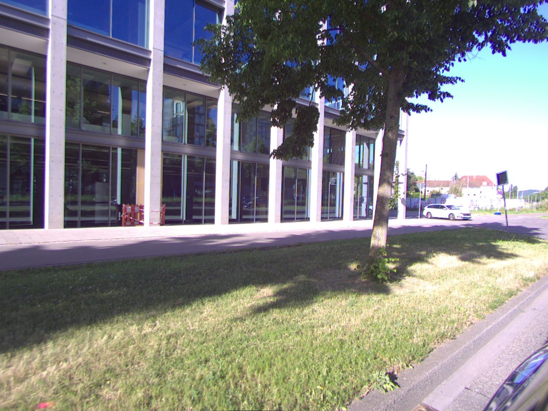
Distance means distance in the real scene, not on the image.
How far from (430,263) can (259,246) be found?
4715 millimetres

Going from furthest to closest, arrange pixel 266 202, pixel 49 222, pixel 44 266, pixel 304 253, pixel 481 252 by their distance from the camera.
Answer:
1. pixel 266 202
2. pixel 49 222
3. pixel 481 252
4. pixel 304 253
5. pixel 44 266

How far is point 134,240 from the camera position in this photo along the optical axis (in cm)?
995

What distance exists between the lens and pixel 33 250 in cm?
771

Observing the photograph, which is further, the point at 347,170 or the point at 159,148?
the point at 347,170

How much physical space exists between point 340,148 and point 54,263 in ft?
75.1

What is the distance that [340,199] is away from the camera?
2698cm

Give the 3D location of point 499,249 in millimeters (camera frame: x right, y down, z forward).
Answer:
(6544, 1240, 10344)

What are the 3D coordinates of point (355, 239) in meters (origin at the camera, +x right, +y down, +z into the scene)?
(2.80, 1.13, 11.98)

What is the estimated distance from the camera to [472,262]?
26.6ft

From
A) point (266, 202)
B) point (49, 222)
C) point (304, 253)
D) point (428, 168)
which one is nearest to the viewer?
point (304, 253)

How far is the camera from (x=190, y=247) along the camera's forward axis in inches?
370

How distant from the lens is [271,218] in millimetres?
19654

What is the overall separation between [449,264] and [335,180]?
23403 millimetres

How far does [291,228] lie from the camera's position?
16.1 metres

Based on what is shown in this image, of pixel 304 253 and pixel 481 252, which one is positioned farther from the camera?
pixel 481 252

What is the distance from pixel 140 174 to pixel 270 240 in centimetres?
785

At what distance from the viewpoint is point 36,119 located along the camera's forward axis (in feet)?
46.0

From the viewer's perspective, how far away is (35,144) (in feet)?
46.2

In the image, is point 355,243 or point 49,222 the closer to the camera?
point 355,243

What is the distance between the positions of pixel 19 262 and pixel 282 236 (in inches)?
328

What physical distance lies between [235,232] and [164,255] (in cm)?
520

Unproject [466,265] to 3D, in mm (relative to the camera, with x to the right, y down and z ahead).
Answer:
(4230, 1276, 7779)
